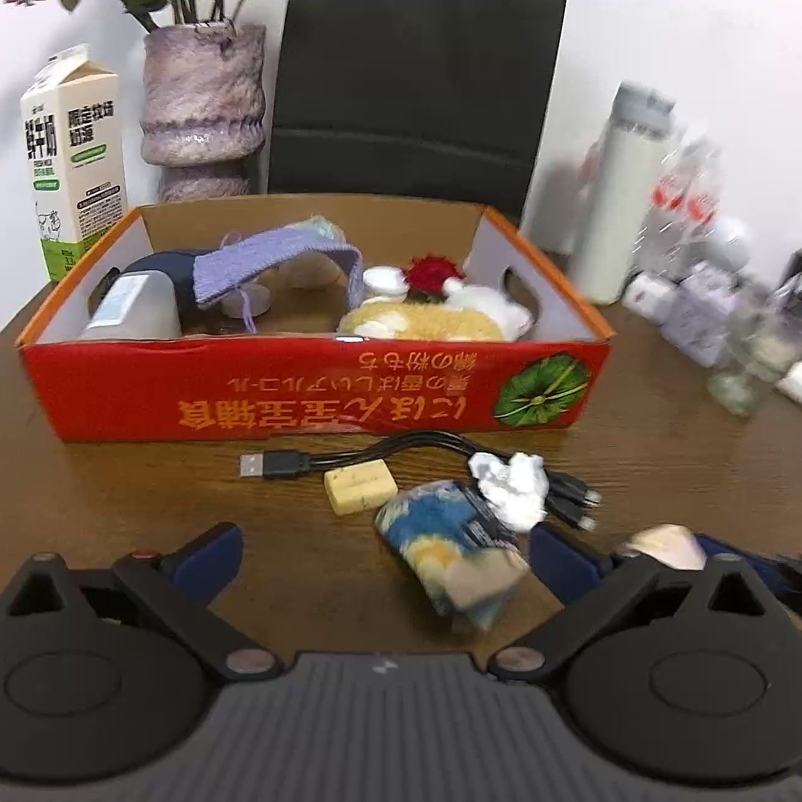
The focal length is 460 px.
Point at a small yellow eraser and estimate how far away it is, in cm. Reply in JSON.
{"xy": [356, 488], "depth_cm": 21.6}
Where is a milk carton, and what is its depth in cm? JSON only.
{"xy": [71, 123], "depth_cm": 25.4}
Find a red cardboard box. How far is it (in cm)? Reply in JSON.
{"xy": [267, 382], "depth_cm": 21.3}
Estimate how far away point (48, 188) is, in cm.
28.8
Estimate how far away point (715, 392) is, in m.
0.344
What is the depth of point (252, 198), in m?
0.353
